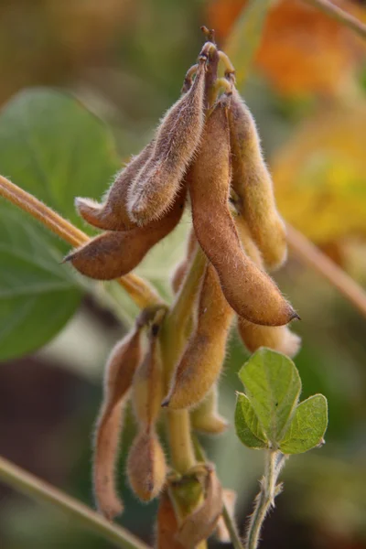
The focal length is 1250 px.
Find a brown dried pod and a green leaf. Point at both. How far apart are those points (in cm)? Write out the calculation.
Brown dried pod: pixel (224, 233), depth: about 23.2 cm
Green leaf: pixel (272, 391), depth: about 23.6 cm
Gap across the image: about 3.1 cm
Depth gap = 23.6 - 23.2 = 0.4 cm
Total distance = sqrt(gap across the image^2 + depth gap^2) = sqrt(3.1^2 + 0.4^2) = 3.1 cm
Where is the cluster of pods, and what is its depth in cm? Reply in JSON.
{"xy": [227, 286], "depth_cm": 23.0}
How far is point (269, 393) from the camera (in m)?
0.236
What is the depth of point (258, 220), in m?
0.249
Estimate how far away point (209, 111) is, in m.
0.241
